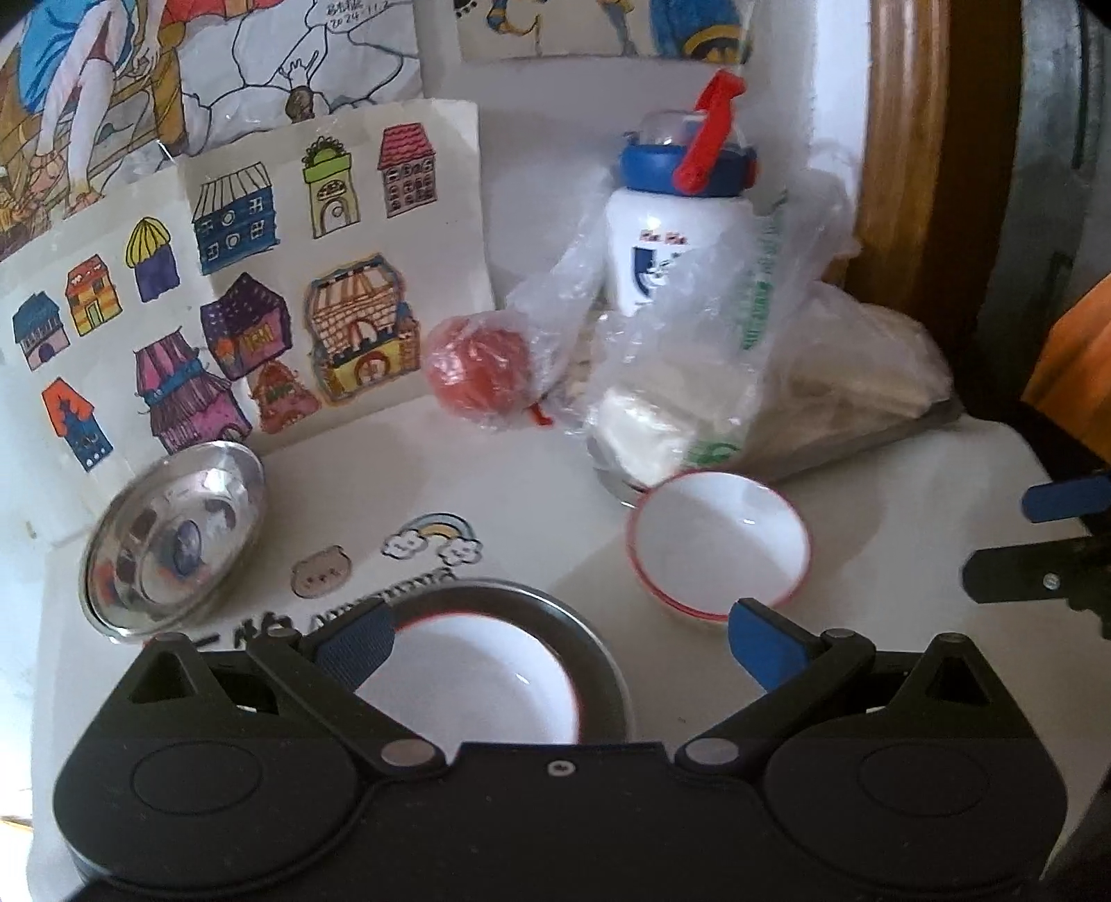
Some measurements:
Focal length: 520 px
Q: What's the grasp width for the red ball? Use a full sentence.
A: The red ball measures 70 mm across.
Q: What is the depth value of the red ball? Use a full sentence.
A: The photo places the red ball at a depth of 318 mm.
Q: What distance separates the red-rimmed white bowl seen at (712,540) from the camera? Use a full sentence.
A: From the viewpoint of this photo, the red-rimmed white bowl seen at (712,540) is 263 mm away.
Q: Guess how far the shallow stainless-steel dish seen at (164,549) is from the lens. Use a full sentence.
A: The z-distance from the camera to the shallow stainless-steel dish seen at (164,549) is 278 mm.
